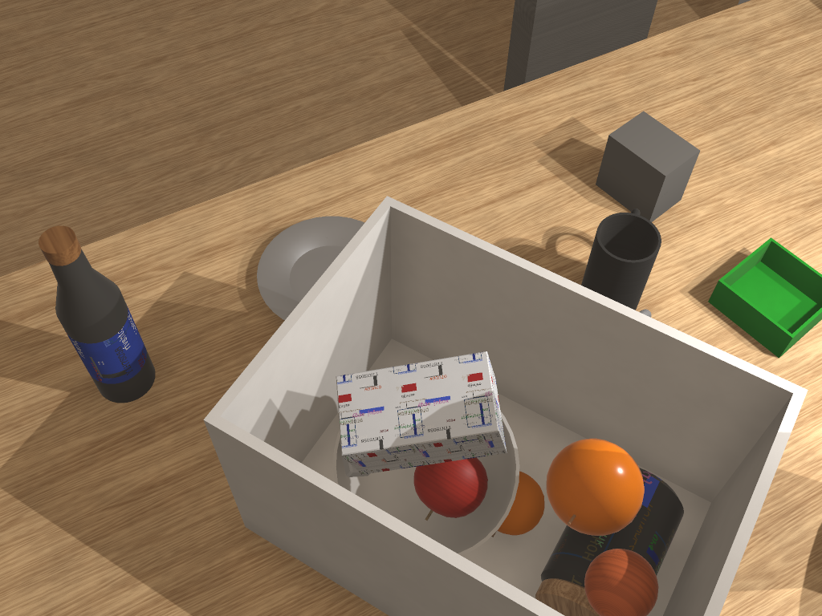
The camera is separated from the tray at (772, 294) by 100.2 cm.
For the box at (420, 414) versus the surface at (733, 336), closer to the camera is the box at (420, 414).
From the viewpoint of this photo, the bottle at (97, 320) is 80.3 cm away.
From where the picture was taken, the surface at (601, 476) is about 70.6 cm away.
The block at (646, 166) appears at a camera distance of 100.8 cm.
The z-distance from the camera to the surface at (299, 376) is 77.2 cm.
